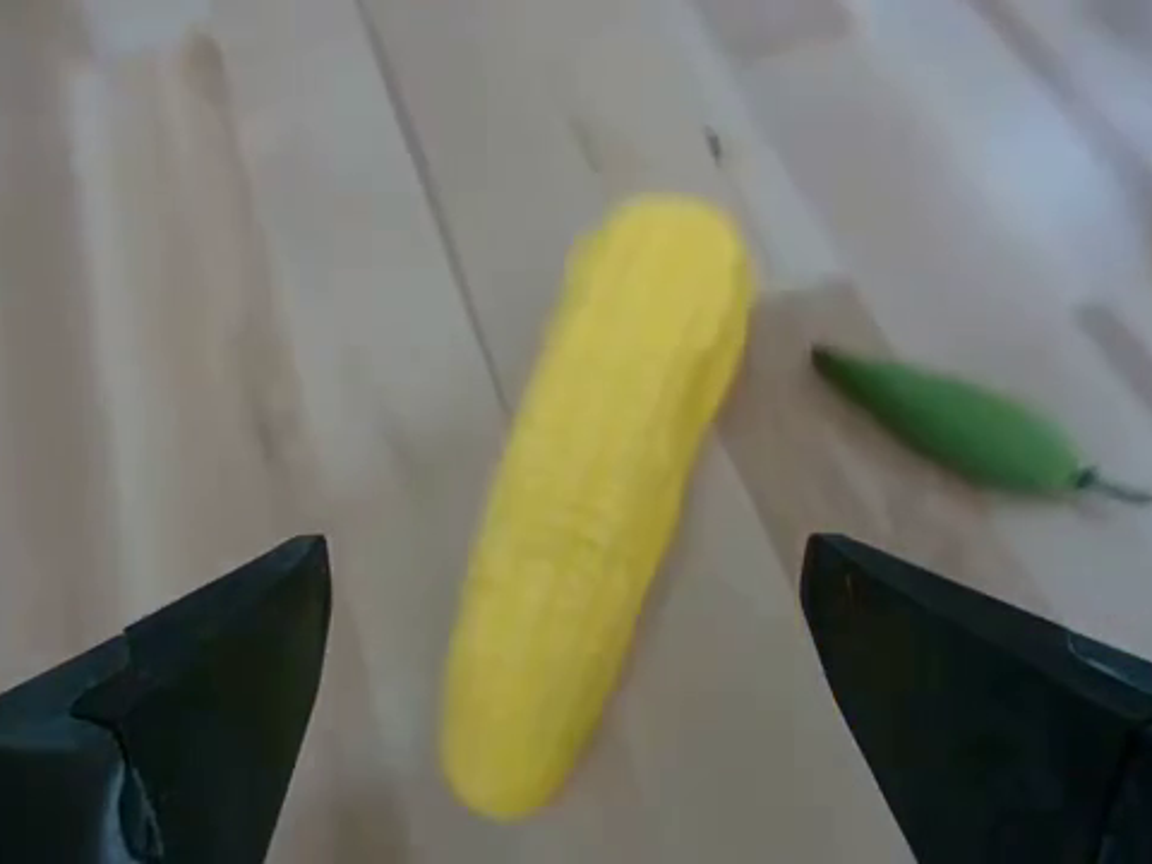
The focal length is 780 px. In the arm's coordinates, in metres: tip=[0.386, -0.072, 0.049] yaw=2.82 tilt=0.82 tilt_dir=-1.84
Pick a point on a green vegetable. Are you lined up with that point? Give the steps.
Green vegetable: pixel (963, 423)
Going straight down, the gripper lands at: (563, 617)
Gap right in the image: about 0.083 m
Gap up in the image: about 0.042 m
Image right, in the arm's axes = (cos(yaw), sin(yaw)) = (cos(2.82), sin(2.82)) = (-0.949, 0.316)
Image up, in the arm's axes = (-sin(yaw), cos(yaw)) = (-0.316, -0.949)
Move = gap right * image right + gap up * image up = 0.083 * (-0.949, 0.316) + 0.042 * (-0.316, -0.949) = (-0.092, -0.014) m
Target = tip + move = (0.386, -0.072) + (-0.092, -0.014) = (0.294, -0.086) m
Length of the move = sqrt((-0.092)^2 + (-0.014)^2) = 0.093 m
Lined up (within 0.02 m)? 0.093 >= 0.02, so no
